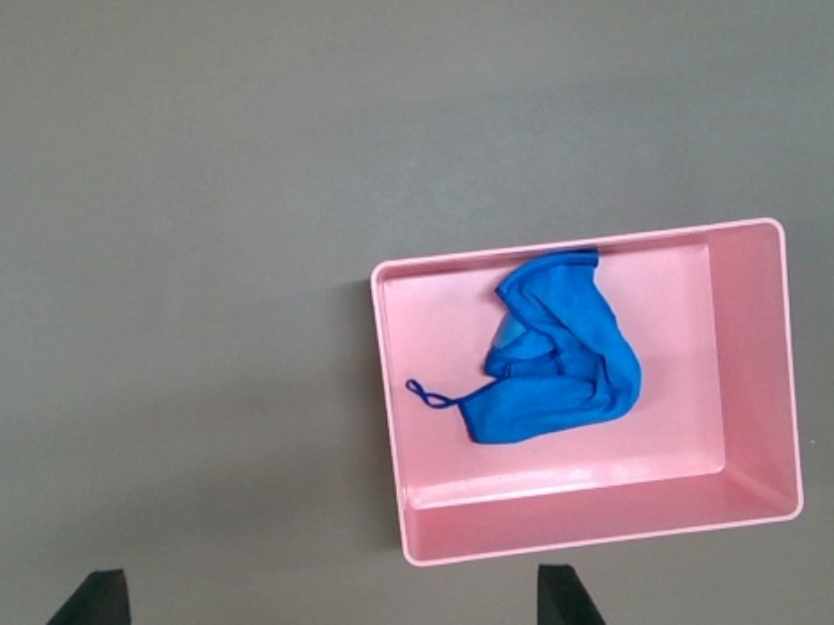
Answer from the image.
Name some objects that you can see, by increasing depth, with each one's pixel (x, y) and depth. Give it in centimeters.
- blue fabric pouch: [559, 359]; 61.0 cm
- pink plastic bin: [709, 443]; 64.4 cm

